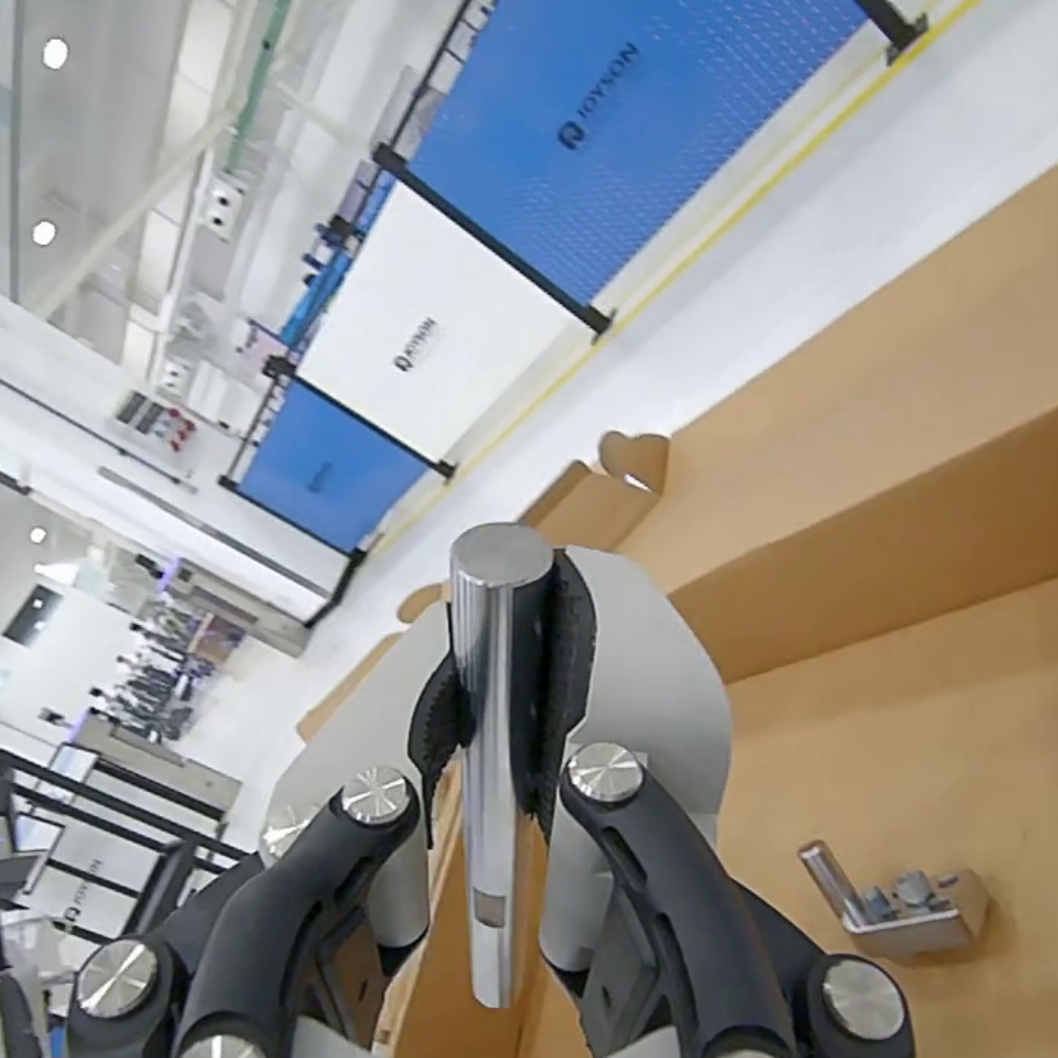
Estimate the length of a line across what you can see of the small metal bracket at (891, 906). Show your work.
True size ≈ 4.8 cm
Edges: (821, 893), (982, 925)
Size in the image = √((982 - 821)² + (925 - 893)²) = 164 px
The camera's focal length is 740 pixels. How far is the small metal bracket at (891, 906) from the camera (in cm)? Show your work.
Distance = focal length · true size / size in the image = 740 · 4.8 / 164 = 21.7 cm
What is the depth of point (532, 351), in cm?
330.3
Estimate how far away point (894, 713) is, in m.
0.275
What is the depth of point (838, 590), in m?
0.293
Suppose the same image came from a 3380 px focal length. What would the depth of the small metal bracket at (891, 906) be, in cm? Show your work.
Distance = focal length · true size / size in the image = 3380 · 4.8 / 164 = 98.9 cm
